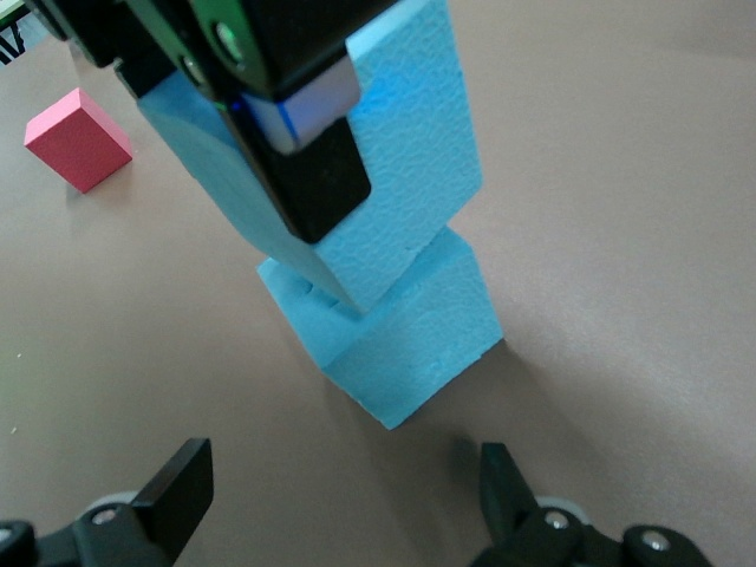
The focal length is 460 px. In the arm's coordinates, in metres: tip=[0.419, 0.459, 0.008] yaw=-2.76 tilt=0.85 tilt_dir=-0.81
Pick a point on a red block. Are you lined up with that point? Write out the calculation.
Red block: pixel (78, 141)
Going straight down, the gripper lands at: (370, 464)
Error right in the image ~ -0.253 m
Error up in the image ~ 0.288 m
Image right, in the arm's axes = (cos(yaw), sin(yaw)) = (cos(-2.76), sin(-2.76)) = (-0.928, -0.372)
Image up, in the arm's axes = (-sin(yaw), cos(yaw)) = (0.372, -0.928)
Move = error right * image right + error up * image up = -0.253 * (-0.928, -0.372) + 0.288 * (0.372, -0.928) = (0.342, -0.173) m
Target = tip + move = (0.419, 0.459) + (0.342, -0.173) = (0.761, 0.286) m
Length of the move = sqrt(0.342**2 + (-0.173)**2) = 0.383 m
Lined up (within 0.02 m)? 0.383 >= 0.02, so no
